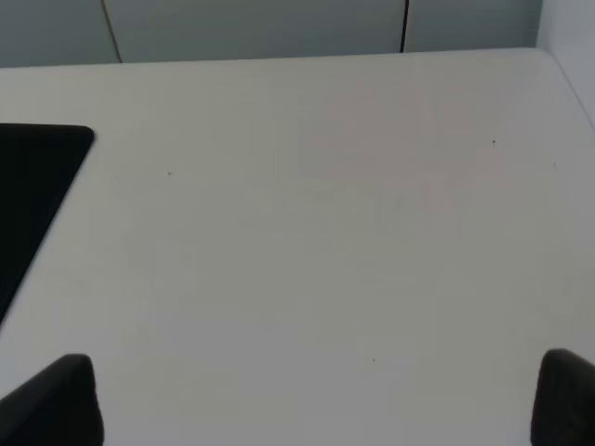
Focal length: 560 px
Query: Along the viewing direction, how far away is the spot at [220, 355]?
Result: It's about 0.405 m away.
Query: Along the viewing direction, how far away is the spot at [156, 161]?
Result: It's about 0.540 m away.
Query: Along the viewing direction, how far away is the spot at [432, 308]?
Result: It's about 0.430 m away.
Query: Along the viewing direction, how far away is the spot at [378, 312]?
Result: It's about 0.428 m away.
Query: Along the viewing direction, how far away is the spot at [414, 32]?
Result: It's about 0.724 m away.
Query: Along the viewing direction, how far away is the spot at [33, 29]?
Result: It's about 0.732 m away.
